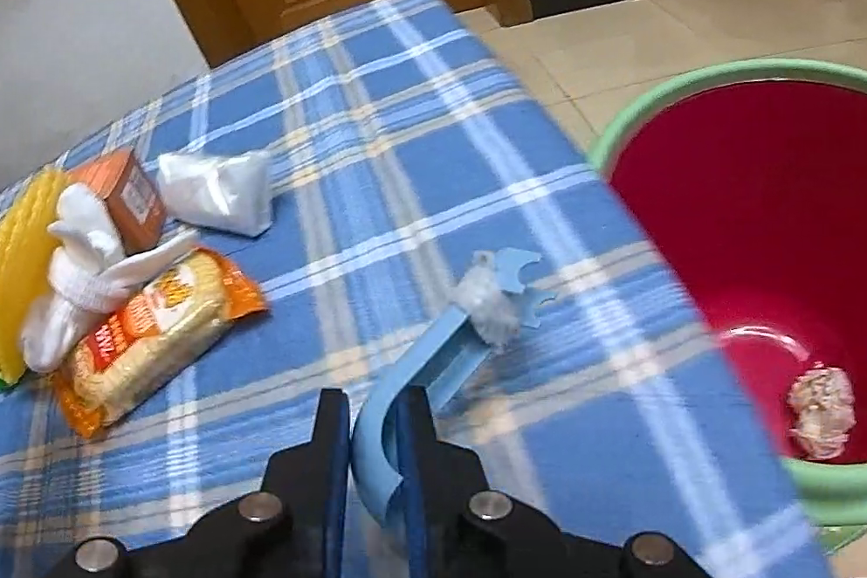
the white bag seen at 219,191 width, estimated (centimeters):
3.5
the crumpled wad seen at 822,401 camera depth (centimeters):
28.5
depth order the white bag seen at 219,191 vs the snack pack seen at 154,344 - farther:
white bag
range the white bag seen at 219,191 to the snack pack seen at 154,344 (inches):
3.1
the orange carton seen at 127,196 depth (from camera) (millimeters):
247
